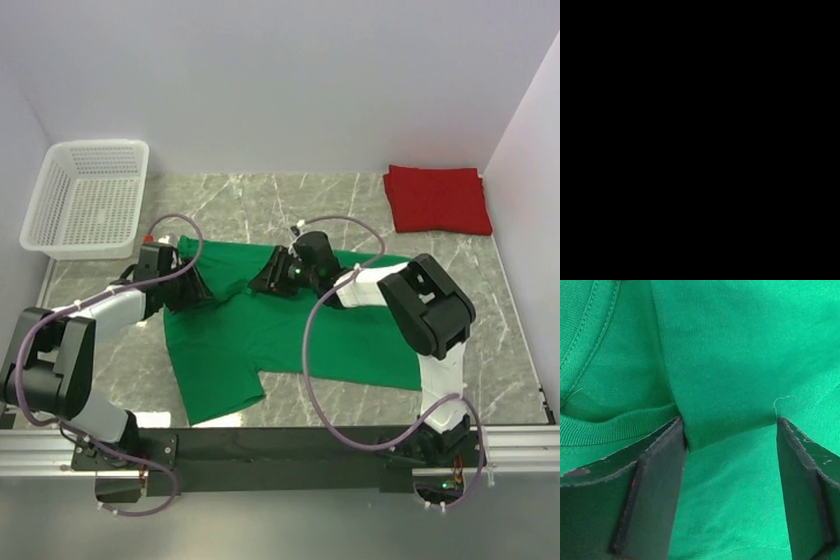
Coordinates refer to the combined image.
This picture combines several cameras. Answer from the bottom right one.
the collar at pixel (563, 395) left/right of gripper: left
